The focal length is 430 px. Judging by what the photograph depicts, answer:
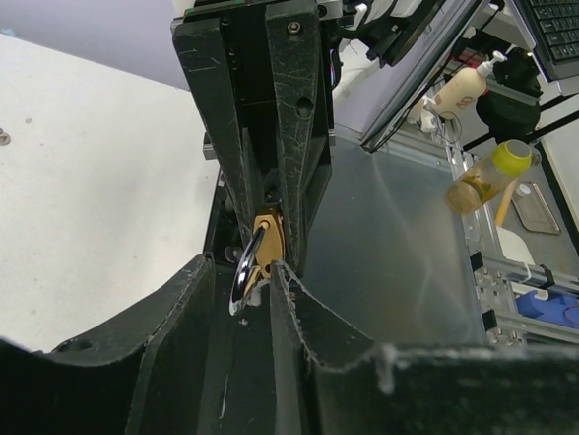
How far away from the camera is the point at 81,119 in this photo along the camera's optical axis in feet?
2.256

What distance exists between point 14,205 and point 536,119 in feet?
5.532

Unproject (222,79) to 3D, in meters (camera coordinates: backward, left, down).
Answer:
(-0.191, 0.031, -0.063)

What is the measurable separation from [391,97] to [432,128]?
0.927 feet

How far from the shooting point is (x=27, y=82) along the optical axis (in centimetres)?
68.7

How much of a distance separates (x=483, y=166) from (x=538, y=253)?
171.4 centimetres

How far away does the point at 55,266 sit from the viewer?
0.548 meters

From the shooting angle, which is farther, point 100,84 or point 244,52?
point 100,84

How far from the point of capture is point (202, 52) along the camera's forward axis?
0.613 feet

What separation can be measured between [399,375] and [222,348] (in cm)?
57.4

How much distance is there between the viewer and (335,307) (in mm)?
682

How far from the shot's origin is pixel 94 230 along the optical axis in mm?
594

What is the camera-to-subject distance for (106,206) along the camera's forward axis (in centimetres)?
62.2

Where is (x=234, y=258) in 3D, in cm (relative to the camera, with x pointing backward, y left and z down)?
(-65.5, 8.5, 6.4)

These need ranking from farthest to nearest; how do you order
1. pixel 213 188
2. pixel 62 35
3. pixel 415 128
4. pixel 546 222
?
pixel 546 222, pixel 415 128, pixel 62 35, pixel 213 188

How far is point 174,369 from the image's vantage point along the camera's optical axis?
86mm

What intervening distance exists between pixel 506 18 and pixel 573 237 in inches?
84.43

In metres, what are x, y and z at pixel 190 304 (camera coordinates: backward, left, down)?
(-0.102, 0.024, 0.021)

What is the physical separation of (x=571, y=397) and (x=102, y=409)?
0.158 feet

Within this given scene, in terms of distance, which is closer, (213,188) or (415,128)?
(213,188)

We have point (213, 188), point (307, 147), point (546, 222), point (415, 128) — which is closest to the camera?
point (307, 147)

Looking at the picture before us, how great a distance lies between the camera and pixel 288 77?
19.2cm

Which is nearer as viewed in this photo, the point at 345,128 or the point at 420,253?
the point at 420,253
